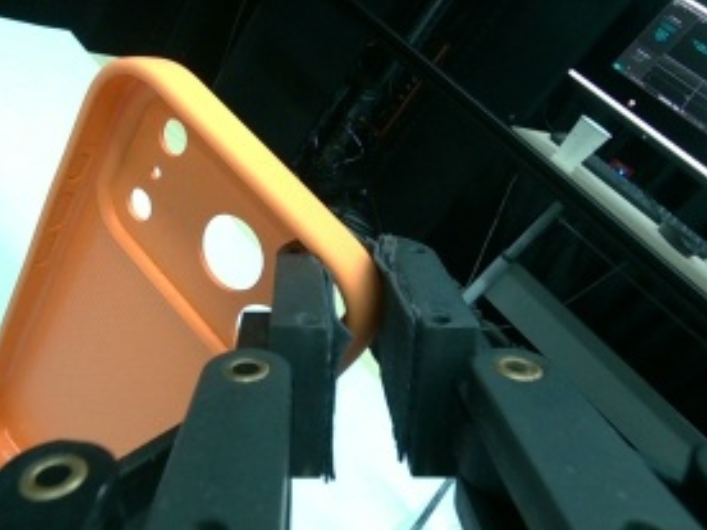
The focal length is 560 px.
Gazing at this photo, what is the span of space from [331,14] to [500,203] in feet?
2.51

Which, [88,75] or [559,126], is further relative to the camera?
[559,126]

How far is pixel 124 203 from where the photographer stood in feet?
0.38

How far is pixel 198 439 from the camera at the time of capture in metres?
0.05

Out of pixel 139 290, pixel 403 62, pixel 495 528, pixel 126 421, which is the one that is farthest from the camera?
pixel 403 62

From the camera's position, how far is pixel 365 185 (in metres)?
2.15

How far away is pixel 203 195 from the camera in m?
0.10

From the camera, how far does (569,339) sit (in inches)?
64.71

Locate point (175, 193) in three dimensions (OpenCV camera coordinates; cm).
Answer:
(-3.5, -1.4, 10.7)

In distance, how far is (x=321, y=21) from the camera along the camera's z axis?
59.67 inches

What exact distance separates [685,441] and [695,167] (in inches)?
28.19

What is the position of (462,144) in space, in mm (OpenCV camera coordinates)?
(334, -376, 1757)

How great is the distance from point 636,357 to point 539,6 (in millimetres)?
1094

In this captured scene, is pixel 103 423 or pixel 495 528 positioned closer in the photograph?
pixel 495 528

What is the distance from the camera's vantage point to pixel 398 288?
0.08 metres

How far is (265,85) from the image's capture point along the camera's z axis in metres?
1.62

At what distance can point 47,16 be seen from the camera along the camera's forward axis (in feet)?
4.10

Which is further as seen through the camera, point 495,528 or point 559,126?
point 559,126

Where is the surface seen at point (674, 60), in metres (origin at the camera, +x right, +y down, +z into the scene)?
(0.768, -0.494, 1.389)

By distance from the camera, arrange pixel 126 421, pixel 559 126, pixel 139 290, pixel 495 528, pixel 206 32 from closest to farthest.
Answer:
pixel 495 528 < pixel 139 290 < pixel 126 421 < pixel 206 32 < pixel 559 126

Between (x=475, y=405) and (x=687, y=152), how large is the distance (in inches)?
61.94

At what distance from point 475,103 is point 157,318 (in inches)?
41.09

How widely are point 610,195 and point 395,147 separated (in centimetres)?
95.1
